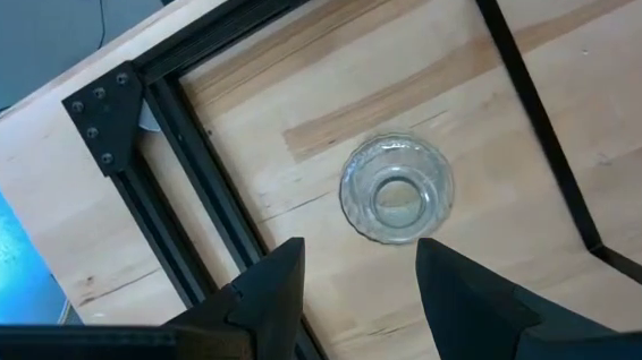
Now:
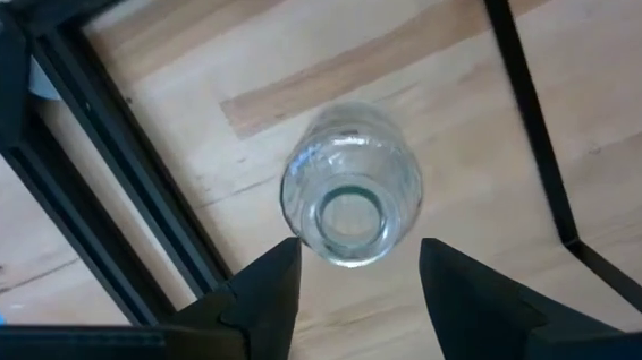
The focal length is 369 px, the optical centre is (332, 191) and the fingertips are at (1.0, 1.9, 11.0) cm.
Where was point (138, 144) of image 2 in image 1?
[216, 167]
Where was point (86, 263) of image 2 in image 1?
[167, 273]
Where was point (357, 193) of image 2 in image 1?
[402, 181]
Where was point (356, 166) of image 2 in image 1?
[401, 162]
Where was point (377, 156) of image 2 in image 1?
[416, 155]
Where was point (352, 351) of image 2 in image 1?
out of view
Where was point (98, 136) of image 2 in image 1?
[187, 161]
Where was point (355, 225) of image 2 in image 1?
[402, 205]
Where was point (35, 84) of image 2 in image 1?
[144, 121]
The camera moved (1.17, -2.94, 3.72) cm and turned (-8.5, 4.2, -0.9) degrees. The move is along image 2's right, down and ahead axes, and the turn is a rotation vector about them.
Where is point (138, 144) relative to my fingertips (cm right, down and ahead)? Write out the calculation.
In image 1: (216, 167)
Lens distortion: small
With the camera's turn undone = (216, 167) rotated by (8.5, -4.2, 0.9) degrees = (183, 107)
Parallax in x = 183 − 138 = 45 px
Pixels from centre = 183 − 332 = -149 px
Depth = (focal length × move right − pixels from centre × move ahead) ÷ parallax = (369 × 1.17 − (-149) × 3.72) ÷ 45 = (431.73 − (-554.28)) ÷ 45 = 986.01 ÷ 45 = 21.9 cm
Right of the camera = (x − centre x) × depth ÷ focal length = (138 − 332) × 21.9 ÷ 369 = -11.5 cm
Down from the camera = (y − centre y) × depth ÷ focal length = (144 − 191) × 21.9 ÷ 369 = -2.8 cm
From the fingertips = (right, down, depth) − fingertips = (-11.5, -2.8, 21.9) − (1.0, 1.9, 11.0) = (-12.5, -4.7, 10.9) cm
If I closed now, would that point be between the fingertips? no
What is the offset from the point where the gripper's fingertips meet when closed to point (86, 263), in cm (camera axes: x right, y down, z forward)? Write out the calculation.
In image 1: (167, 273)
Lens distortion: small
With the camera's turn undone = (167, 273) rotated by (8.5, -4.2, 0.9) degrees = (136, 216)
Parallax in x = 136 − 86 = 50 px
Pixels from centre = 136 − 332 = -196 px
Depth = (focal length × move right − pixels from centre × move ahead) ÷ parallax = (369 × 1.17 − (-196) × 3.72) ÷ 50 = (431.73 − (-729.12)) ÷ 50 = 1160.85 ÷ 50 = 23.2 cm
Right of the camera ≈ -15.7 cm
Down from the camera ≈ 4.6 cm
From the fingertips = (right, down, depth) − fingertips = (-15.7, 4.6, 23.2) − (1.0, 1.9, 11.0) = (-16.7, 2.7, 12.2) cm
If I closed now, would that point be between the fingertips? no
